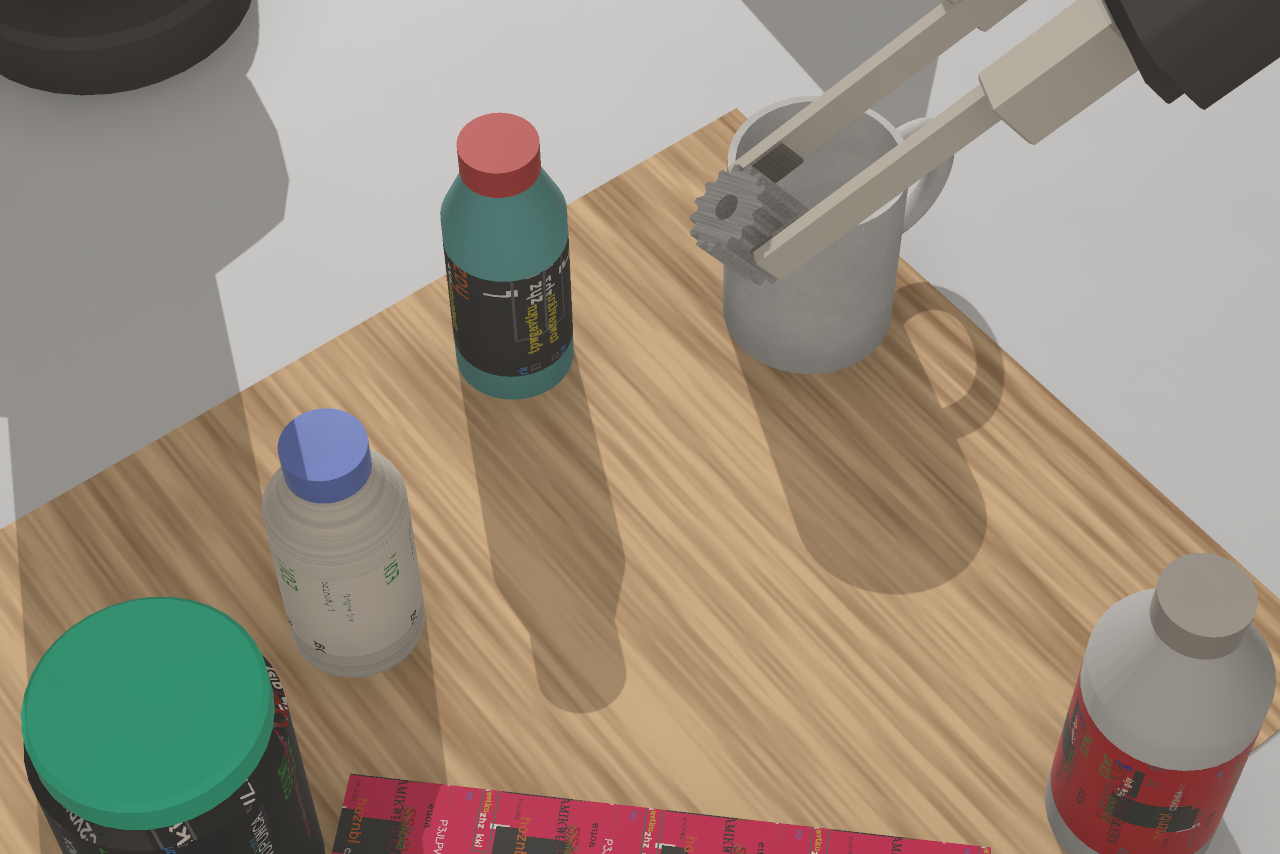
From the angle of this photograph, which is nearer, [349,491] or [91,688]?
[91,688]

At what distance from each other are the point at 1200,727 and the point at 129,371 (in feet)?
1.477

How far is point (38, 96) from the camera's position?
1.010 meters

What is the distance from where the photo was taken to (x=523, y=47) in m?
1.026

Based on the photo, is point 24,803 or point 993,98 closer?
point 993,98

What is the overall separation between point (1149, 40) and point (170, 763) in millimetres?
345

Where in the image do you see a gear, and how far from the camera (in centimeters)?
(741, 218), 65.6 centimeters

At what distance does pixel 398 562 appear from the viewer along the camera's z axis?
79.2cm

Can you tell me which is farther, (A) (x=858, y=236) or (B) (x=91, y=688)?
(A) (x=858, y=236)

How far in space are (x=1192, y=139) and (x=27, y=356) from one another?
1.644 feet

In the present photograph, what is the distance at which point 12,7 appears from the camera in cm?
99.3

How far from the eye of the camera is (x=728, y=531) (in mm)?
870

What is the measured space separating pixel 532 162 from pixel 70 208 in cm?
25.3

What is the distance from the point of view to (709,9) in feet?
3.412

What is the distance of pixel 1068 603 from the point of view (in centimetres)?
85.0

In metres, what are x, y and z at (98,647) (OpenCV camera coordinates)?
(-0.165, 0.067, 0.696)

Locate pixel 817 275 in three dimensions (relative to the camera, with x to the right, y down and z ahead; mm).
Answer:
(67, -57, 865)

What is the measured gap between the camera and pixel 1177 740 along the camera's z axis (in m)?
0.704
